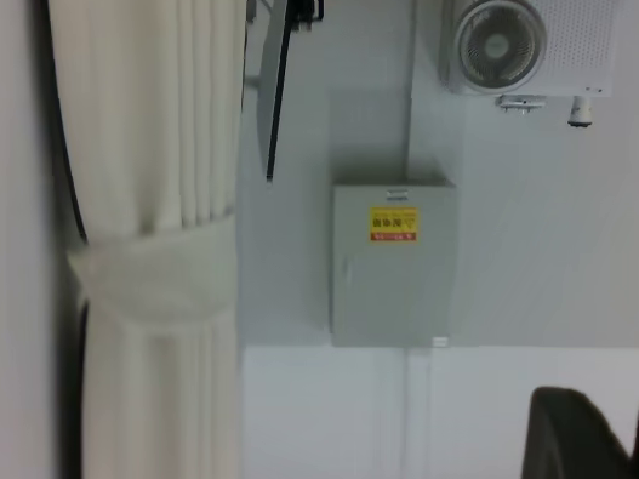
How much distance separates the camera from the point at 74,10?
Somewhere near 64 centimeters.
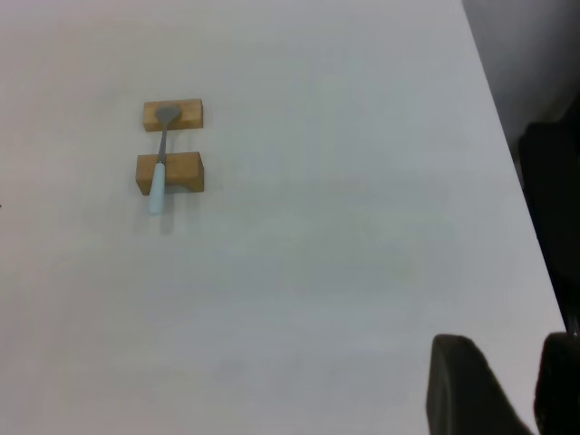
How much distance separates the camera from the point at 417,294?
Somewhere near 50 centimeters.
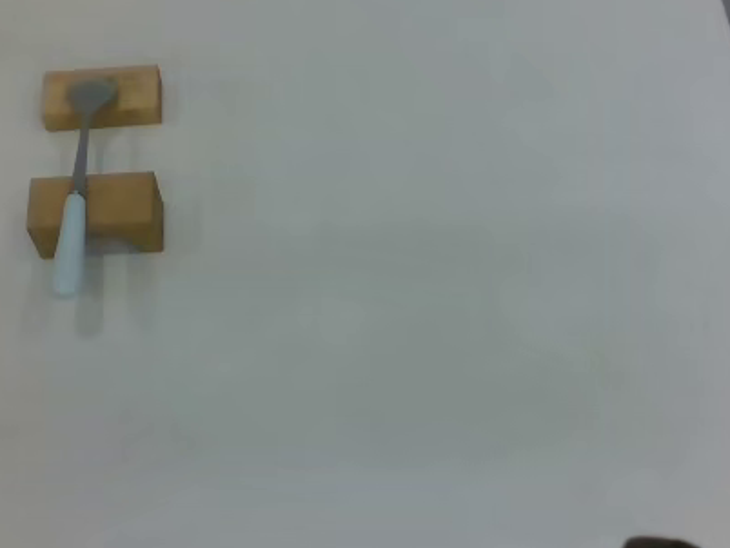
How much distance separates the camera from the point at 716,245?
Somewhere near 56 centimeters.
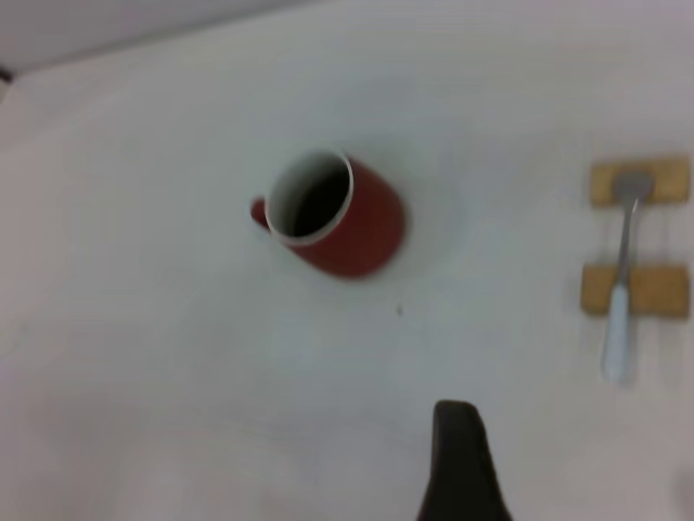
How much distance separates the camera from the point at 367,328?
Somewhere near 54 centimeters.
